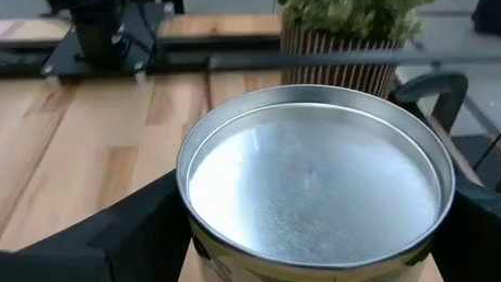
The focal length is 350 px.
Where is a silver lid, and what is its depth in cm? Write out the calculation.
Location: (314, 186)
Edge pixels: (178, 176), (453, 176)
Size in the image = 453 − 178 = 275 px
Physical size ≈ 7.1 cm
Depth = focal length × physical size ÷ size in the image = 350 × 7.1 ÷ 275 = 9.0 cm
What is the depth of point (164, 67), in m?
0.472
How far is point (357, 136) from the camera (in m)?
0.109
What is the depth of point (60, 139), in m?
0.374
